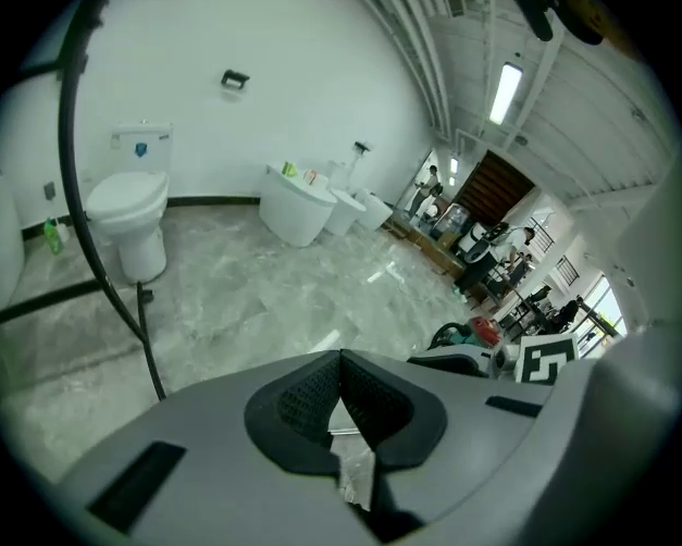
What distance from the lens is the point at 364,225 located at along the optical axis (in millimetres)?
2755

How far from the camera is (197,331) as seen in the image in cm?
54.8

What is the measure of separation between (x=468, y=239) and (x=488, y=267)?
184.2cm

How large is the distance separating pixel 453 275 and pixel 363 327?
3.115 m

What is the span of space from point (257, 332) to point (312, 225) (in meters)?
0.868

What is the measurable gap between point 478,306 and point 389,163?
131.18 inches

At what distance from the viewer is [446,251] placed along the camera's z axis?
343.0cm

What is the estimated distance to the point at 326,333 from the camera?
87.5 cm

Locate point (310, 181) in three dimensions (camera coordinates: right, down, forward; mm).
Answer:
(-248, -750, 1222)

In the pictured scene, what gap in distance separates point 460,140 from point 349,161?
3000 mm

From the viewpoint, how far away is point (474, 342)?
99.6 cm

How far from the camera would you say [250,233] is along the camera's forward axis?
3.989ft

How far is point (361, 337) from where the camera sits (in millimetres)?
963

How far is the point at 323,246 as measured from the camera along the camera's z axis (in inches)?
62.45

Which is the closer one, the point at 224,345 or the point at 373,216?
the point at 224,345

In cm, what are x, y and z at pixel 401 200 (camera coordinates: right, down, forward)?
(186.4, -221.3, 461.4)

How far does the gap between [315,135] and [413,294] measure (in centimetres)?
205.6

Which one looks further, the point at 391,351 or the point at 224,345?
the point at 391,351

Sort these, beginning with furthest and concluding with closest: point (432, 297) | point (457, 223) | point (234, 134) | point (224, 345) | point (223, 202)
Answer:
point (457, 223)
point (432, 297)
point (223, 202)
point (234, 134)
point (224, 345)

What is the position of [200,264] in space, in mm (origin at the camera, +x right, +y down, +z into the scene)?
(-814, -45, 783)

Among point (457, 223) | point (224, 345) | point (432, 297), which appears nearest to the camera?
point (224, 345)

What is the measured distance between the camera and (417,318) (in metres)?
1.402

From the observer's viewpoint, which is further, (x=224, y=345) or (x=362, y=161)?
(x=362, y=161)
